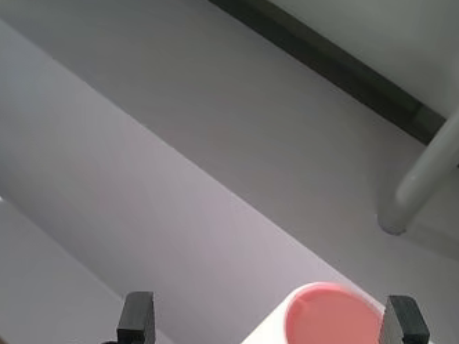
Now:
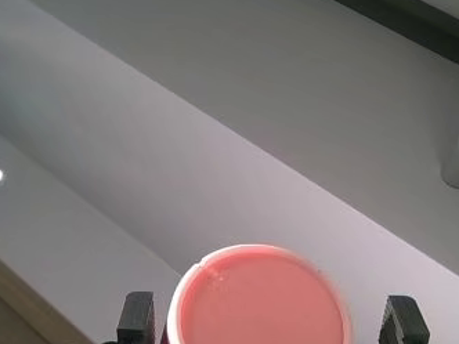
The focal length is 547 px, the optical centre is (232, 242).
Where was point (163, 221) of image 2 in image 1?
[108, 242]
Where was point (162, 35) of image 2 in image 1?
[130, 66]
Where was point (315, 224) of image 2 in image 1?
[265, 257]
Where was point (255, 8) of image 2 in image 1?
[216, 52]
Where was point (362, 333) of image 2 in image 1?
out of view
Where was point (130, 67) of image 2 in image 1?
[99, 93]
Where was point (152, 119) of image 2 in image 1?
[113, 144]
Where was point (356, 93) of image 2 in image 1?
[306, 140]
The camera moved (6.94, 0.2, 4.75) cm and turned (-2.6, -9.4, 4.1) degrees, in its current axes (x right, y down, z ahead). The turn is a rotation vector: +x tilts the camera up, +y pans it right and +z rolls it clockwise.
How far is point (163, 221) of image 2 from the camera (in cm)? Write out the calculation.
Match in image 1: (108, 242)
Lens distortion: small
Without the rotation = (108, 242) rotated by (2.6, 9.4, -4.1) degrees = (199, 223)
Parallax in x = 199 - 163 = 36 px
Pixels from centre = 199 - 232 = -33 px
Depth = (focal length * move right - pixels from centre * move ahead) / parallax = (547 * 6.94 - (-33) * 4.75) / 36 = (3796.18 - (-156.75)) / 36 = 3952.93 / 36 = 109.8 cm
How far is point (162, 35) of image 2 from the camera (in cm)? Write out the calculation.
Match in image 1: (130, 66)
Lens distortion: small
Without the rotation = (130, 66) rotated by (2.6, 9.4, -4.1) degrees = (207, 46)
Parallax in x = 207 - 162 = 45 px
Pixels from centre = 207 - 232 = -25 px
Depth = (focal length * move right - pixels from centre * move ahead) / parallax = (547 * 6.94 - (-25) * 4.75) / 45 = (3796.18 - (-118.75)) / 45 = 3914.93 / 45 = 87.0 cm
